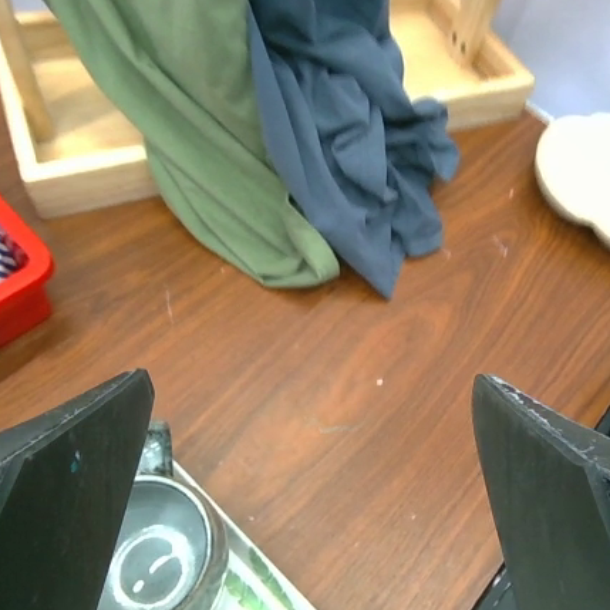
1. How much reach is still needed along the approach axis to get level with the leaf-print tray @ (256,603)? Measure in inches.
0.5 in
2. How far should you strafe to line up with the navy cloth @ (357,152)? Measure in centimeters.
2.5 cm to the right
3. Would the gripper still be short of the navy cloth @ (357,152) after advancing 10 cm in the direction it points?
Yes
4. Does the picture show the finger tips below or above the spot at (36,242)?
Below
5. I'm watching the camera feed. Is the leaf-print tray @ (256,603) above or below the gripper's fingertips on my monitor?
Below
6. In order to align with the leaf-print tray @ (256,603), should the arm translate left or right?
Left
